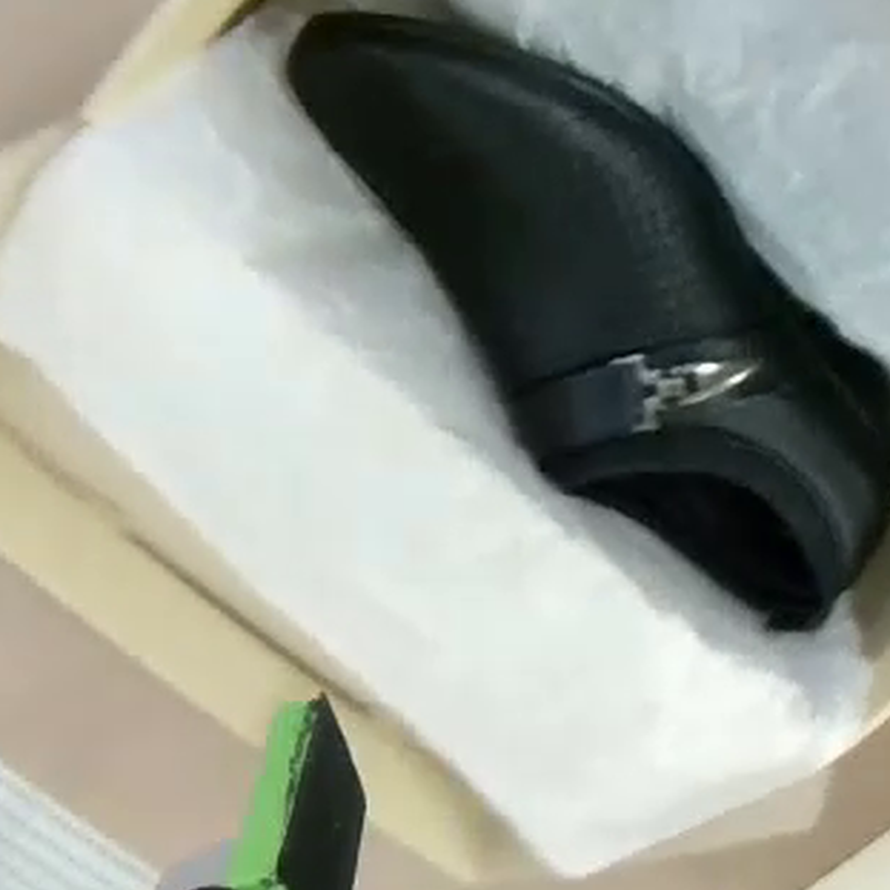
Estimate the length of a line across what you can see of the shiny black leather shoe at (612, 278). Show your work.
Real span ≈ 9.7 cm
Opposite edges: (493, 383), (717, 187)
Span in pixels = √((717 − 493)² + (383 − 187)²) = 298 px
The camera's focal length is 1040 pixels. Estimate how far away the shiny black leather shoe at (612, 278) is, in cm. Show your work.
Distance = focal length × real span / span in pixels = 1040 × 9.7 / 298 = 33.9 cm
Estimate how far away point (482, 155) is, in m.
0.319
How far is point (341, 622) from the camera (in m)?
0.401
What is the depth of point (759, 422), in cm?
32.8
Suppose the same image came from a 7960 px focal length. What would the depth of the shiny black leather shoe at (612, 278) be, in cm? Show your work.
Distance = focal length × real span / span in pixels = 7960 × 9.7 / 298 = 259.1 cm
